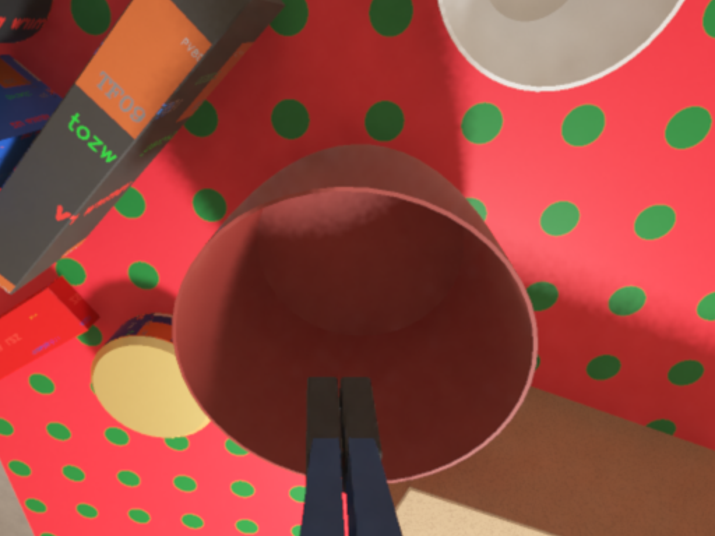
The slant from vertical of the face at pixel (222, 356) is 2°.
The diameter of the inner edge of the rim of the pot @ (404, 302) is 5.4 inches.
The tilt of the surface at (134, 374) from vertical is 90°.
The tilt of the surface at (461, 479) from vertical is 0°.
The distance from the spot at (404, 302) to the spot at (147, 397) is 6.9 inches.
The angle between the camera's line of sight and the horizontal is 63°.
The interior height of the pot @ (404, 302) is 4.1 inches.
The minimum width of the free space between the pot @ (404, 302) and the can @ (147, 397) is 2.0 inches.
